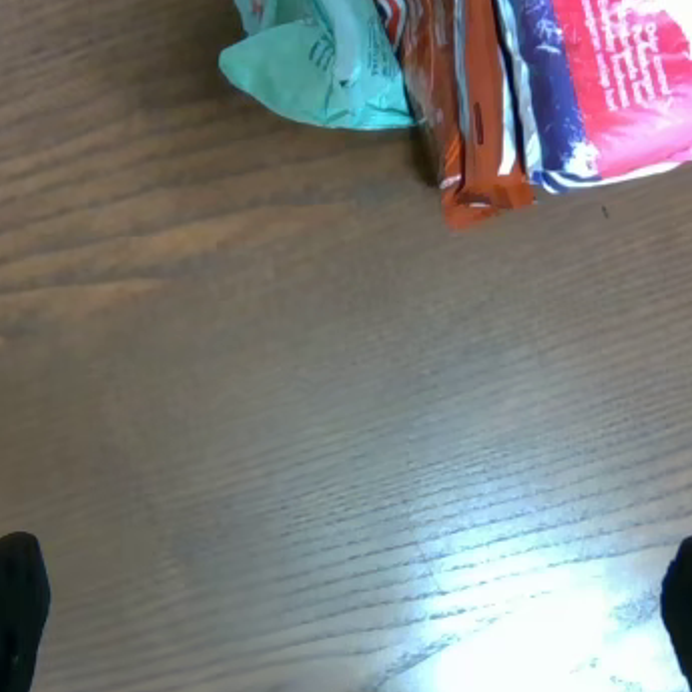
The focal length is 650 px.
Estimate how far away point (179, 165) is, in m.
0.269
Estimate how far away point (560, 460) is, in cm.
26.9
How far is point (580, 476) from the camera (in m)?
0.269
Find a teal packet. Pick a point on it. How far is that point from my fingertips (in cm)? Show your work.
Where the fingertips would meet: pixel (342, 572), depth ≈ 9.5 cm
Teal packet: pixel (311, 63), depth ≈ 22.5 cm
Forward = object depth - fingertip depth = 22.5 - 9.5 = 13.0 cm
Right of the fingertips ≈ -1.2 cm
Down from the fingertips ≈ -13.0 cm
Total distance = √(forward² + right² + down²) = √(13.0² + (-1.2)² + (-13.0)²) = 18.4 cm
